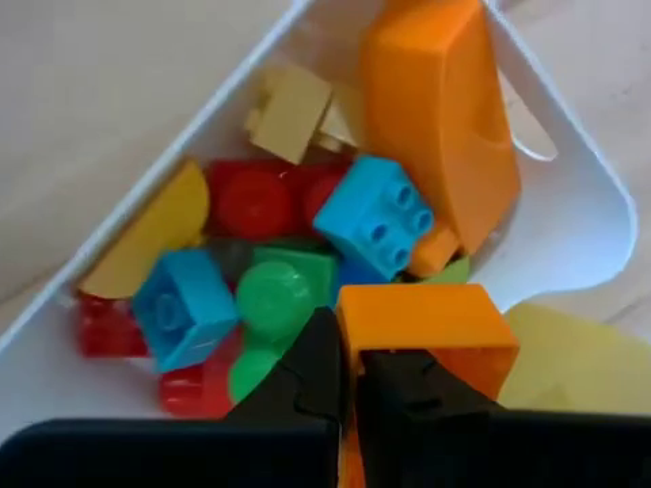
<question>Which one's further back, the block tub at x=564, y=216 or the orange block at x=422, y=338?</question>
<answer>block tub</answer>
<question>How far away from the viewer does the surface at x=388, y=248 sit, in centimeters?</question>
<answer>15.7</answer>
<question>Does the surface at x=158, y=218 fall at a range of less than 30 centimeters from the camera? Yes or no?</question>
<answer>yes</answer>
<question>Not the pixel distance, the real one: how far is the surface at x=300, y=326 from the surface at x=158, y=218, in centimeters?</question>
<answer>6.6</answer>
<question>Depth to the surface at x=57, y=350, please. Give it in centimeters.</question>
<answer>16.4</answer>
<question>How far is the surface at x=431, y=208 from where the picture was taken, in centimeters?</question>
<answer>16.3</answer>
